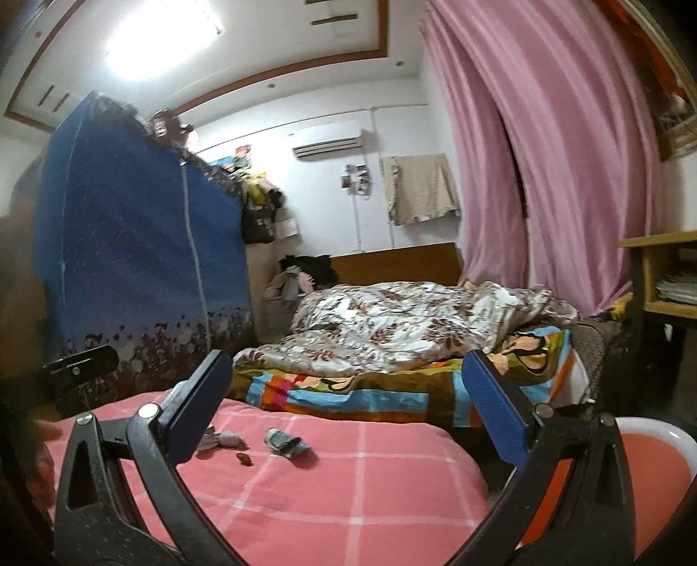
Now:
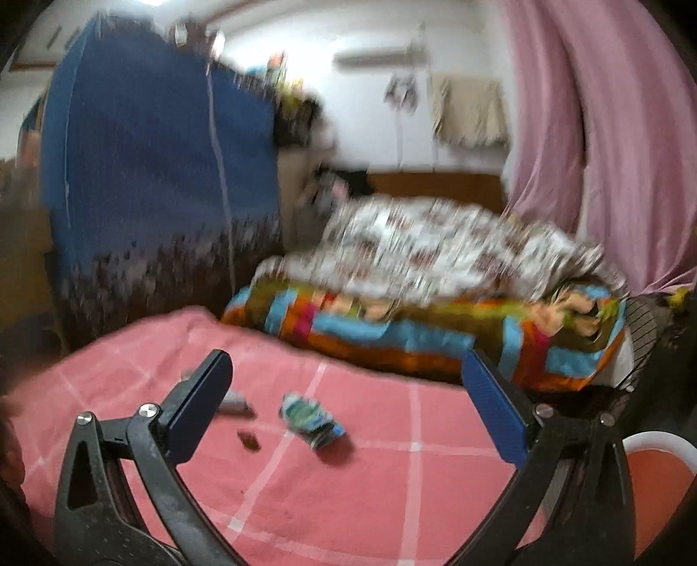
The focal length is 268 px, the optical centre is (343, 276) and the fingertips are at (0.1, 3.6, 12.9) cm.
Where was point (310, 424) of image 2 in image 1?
[286, 441]
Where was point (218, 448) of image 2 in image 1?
[222, 464]
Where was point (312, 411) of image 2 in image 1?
[287, 437]
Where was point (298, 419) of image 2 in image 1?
[277, 443]
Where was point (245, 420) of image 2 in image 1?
[240, 450]
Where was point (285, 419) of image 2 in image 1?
[269, 445]
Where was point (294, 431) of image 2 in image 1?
[276, 452]
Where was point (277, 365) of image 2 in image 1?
[260, 417]
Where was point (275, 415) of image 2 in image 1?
[262, 444]
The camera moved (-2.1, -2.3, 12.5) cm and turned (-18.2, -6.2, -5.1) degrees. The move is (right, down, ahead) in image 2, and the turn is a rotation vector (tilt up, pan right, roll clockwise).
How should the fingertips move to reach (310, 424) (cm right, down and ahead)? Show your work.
Same point in image 1: (286, 441)
Lens distortion: too large to triangulate
Estimated depth ≈ 18.2 cm
Right of the camera ≈ -2.5 cm
Down from the camera ≈ 11.3 cm
From the fingertips = (right, down, depth) − fingertips = (-2.5, 11.3, 18.2) − (0.1, 3.6, 12.9) = (-2.6, 7.7, 5.3) cm
Between the fingers? no
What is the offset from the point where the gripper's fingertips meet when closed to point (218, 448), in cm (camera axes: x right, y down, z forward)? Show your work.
Same point in image 1: (222, 464)
Lens distortion: too large to triangulate
Estimated depth ≈ 17.2 cm
Right of the camera ≈ -10.4 cm
Down from the camera ≈ 14.4 cm
From the fingertips = (right, down, depth) − fingertips = (-10.4, 14.4, 17.2) − (0.1, 3.6, 12.9) = (-10.5, 10.8, 4.3) cm
Between the fingers? no
